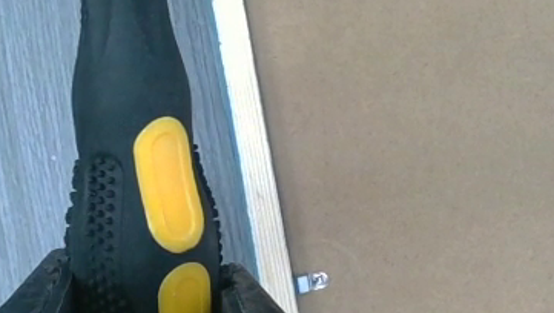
| distance camera to the spot at pixel x=13, y=212 (millimetres) | 313 |
| viewer distance to the spot at pixel x=272, y=69 (millimetres) | 325 |
| the spot at pixel x=488, y=80 z-depth (millimetres) | 336 |
| the spot at pixel x=488, y=80 ↔ the spot at pixel x=462, y=258 distance (millimetres) | 85 |
